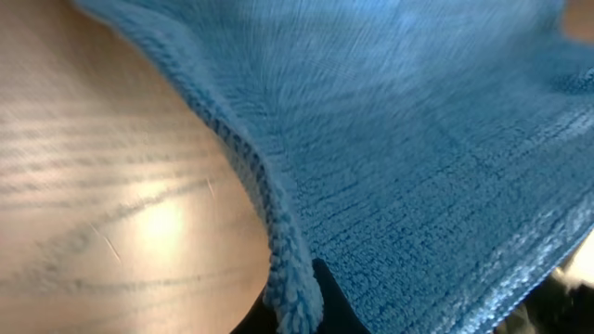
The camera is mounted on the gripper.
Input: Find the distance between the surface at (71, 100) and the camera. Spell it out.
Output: one hundred sixteen millimetres
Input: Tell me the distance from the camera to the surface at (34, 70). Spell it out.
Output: one hundred six millimetres
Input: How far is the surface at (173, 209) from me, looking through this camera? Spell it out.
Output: one hundred fifty-eight millimetres
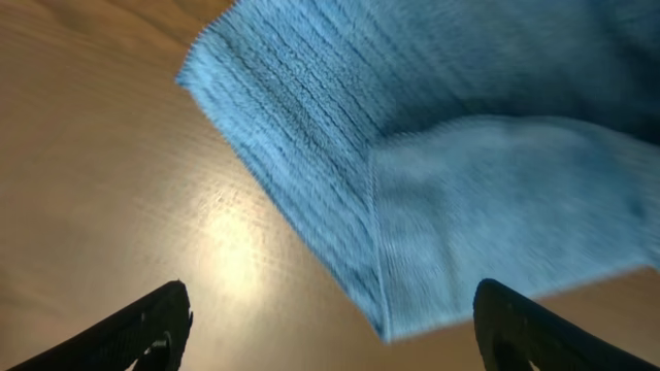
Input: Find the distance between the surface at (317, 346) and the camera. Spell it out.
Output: one hundred ninety-nine millimetres
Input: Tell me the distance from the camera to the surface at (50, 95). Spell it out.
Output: one hundred eighty-one millimetres
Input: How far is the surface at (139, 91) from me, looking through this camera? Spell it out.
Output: one hundred seventy-four millimetres
